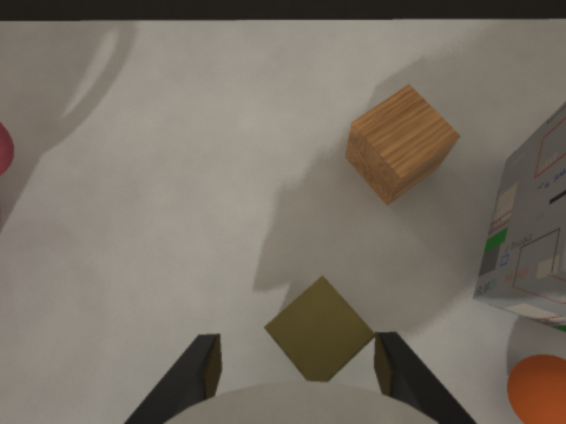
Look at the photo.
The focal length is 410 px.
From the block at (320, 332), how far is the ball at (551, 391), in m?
Approximately 0.088 m.
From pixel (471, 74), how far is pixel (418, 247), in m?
Approximately 0.109 m.
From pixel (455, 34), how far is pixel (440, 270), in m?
Approximately 0.143 m.
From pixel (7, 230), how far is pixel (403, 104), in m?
Approximately 0.207 m.
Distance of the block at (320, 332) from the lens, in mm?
Depth: 157 mm.
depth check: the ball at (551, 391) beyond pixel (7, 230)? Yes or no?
No
